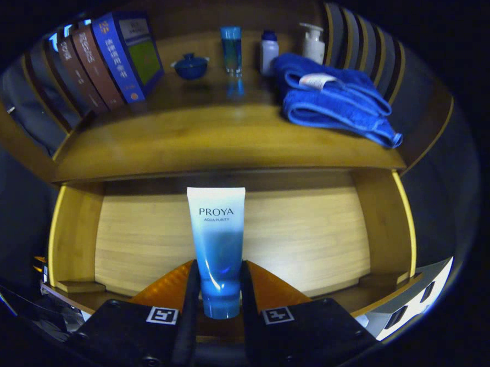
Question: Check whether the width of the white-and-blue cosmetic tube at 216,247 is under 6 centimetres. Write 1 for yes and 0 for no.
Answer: 1

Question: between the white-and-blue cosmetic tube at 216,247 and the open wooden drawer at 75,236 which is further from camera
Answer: open wooden drawer

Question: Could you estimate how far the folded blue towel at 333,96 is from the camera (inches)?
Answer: 5.7

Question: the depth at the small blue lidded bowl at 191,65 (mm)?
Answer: 234

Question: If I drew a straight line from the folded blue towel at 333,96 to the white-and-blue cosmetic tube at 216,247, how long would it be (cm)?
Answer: 21.6

